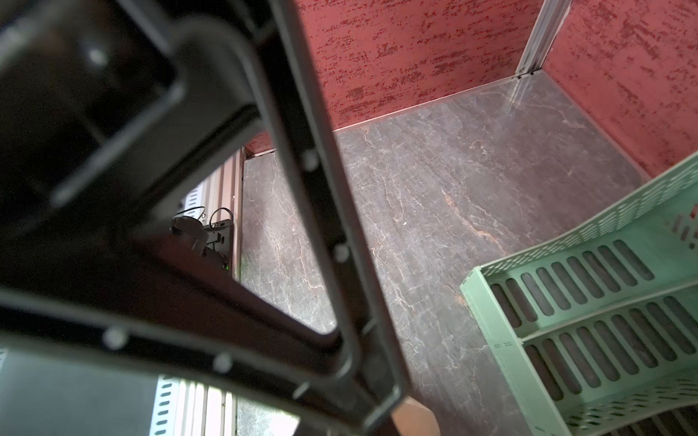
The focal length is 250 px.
sensor-to-spot at (229,197) distance	21.5 inches.
sensor-to-spot at (524,356) distance	10.5 inches.
sensor-to-rack @ (569,343) distance	13.2 inches.
